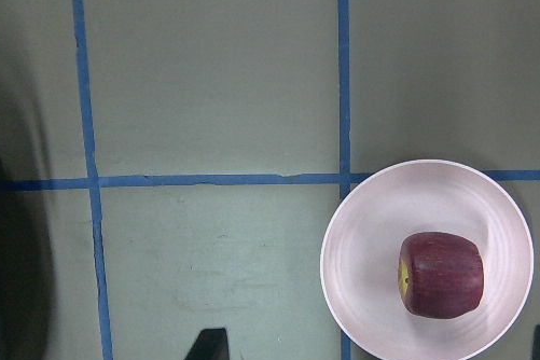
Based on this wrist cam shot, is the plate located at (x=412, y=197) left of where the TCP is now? no
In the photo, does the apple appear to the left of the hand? no
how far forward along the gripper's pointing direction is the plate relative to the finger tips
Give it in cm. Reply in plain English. Something like 32.6 cm.
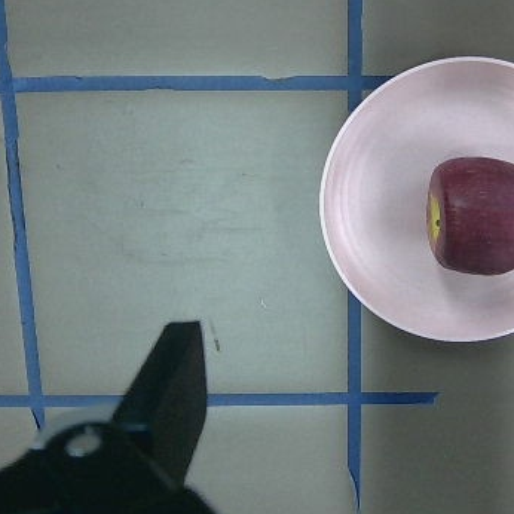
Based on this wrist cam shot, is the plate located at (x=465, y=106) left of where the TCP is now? no
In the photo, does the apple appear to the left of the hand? no
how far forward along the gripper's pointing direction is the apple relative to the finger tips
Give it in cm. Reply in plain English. Something like 25.4 cm.
